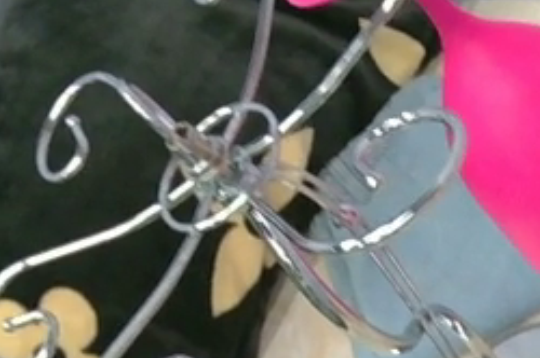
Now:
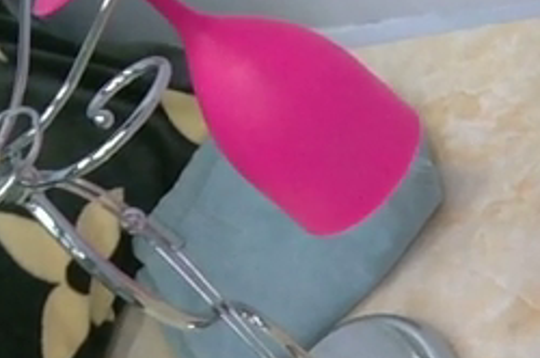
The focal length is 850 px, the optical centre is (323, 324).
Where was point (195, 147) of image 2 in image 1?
[395, 89]
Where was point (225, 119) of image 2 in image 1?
[478, 139]
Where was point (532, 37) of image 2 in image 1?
out of view
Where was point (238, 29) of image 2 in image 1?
[514, 35]
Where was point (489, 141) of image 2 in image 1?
out of view
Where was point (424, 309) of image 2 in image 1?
out of view
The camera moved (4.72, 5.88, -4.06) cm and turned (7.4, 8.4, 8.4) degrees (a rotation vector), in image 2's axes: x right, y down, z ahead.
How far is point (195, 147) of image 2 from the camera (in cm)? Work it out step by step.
In image 1: (395, 89)
Lens distortion: small
Corrected for the turn = (395, 89) rotated by (-7.4, -8.4, -8.4) degrees = (244, 205)
Disparity in y = 205 - 147 = 58 px
Pixels from centre = 205 - 324 = -119 px
Depth = (focal length * move down - pixels from centre * move ahead) / disparity = (850 * 5.88 - (-119) * (-4.06)) / 58 = (4998 - 483.14) / 58 = 4514.86 / 58 = 77.8 cm
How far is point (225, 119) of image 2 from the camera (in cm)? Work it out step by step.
In image 1: (478, 139)
Lens distortion: small
Corrected for the turn = (478, 139) rotated by (-7.4, -8.4, -8.4) degrees = (330, 242)
Disparity in y = 242 - 119 = 123 px
Pixels from centre = 242 - 324 = -82 px
Depth = (focal length * move down - pixels from centre * move ahead) / disparity = (850 * 5.88 - (-82) * (-4.06)) / 123 = (4998 - 332.92) / 123 = 4665.08 / 123 = 37.9 cm
